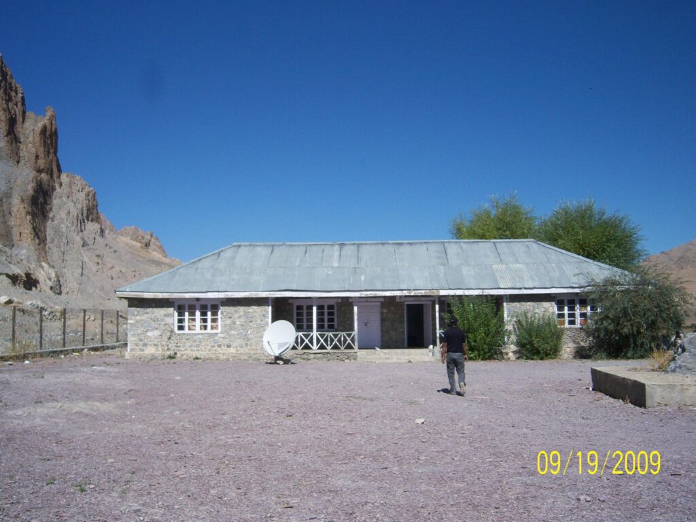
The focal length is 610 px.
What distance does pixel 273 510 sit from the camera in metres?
5.24

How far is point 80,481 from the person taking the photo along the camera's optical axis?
6074 millimetres

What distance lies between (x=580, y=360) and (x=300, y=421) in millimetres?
14095

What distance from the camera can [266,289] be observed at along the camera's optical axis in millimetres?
22016

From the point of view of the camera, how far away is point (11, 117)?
164ft

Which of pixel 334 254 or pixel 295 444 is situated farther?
pixel 334 254

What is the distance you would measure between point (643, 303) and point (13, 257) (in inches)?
1573

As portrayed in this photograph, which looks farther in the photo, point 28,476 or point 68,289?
point 68,289

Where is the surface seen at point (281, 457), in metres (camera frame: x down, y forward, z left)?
(2.30, 7.08, 0.78)

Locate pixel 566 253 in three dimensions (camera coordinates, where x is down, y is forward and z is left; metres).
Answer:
(-0.29, 24.27, -8.76)

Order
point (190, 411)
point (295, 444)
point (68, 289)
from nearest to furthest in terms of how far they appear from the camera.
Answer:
point (295, 444) → point (190, 411) → point (68, 289)

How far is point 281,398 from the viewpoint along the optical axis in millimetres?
11695

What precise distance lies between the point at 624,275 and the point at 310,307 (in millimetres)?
11516

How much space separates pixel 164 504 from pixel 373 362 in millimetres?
15634

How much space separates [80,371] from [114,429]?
27.6 ft

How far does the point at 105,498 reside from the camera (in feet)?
18.2

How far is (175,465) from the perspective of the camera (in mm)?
6711

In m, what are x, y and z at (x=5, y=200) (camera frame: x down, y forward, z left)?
(-4.51, 45.44, 25.74)

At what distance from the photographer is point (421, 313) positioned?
25625 millimetres

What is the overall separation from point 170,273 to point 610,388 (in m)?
16.5

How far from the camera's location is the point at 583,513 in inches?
199

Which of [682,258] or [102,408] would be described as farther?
[682,258]

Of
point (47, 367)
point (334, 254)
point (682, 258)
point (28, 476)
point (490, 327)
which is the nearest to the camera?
point (28, 476)
